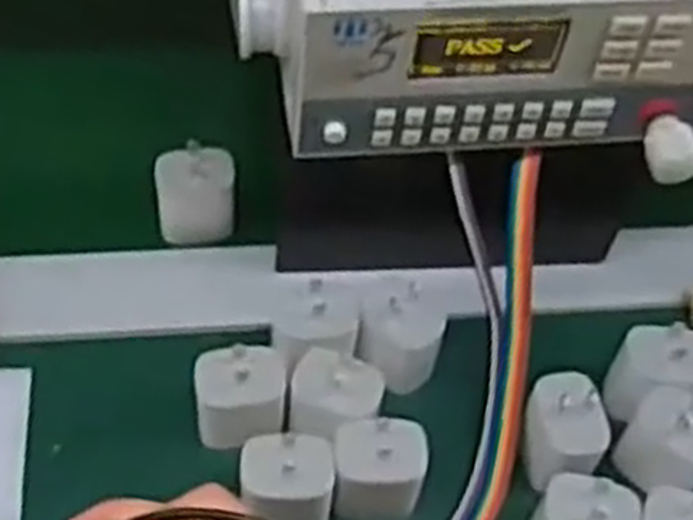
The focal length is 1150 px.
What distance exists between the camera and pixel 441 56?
0.47m

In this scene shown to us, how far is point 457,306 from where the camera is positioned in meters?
0.55

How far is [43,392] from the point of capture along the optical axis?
56.0 centimetres

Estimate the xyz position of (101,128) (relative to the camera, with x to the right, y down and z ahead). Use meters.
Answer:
(-0.183, -0.098, 0.856)

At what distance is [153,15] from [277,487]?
0.48 metres

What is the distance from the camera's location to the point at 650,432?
0.52 meters

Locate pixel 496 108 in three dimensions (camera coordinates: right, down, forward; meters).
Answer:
(0.065, -0.065, 0.498)

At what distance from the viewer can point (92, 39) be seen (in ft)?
2.79

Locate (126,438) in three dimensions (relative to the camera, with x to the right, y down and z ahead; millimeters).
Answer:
(-107, 86, 558)

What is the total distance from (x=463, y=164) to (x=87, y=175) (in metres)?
0.40

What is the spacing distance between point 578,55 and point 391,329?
153mm

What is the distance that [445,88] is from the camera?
48.3 cm

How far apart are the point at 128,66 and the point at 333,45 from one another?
0.44 m

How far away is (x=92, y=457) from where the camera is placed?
0.55m

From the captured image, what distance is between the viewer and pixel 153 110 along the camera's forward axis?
34.03 inches

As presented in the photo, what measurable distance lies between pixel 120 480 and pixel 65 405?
0.154 ft

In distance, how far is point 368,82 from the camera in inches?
18.62
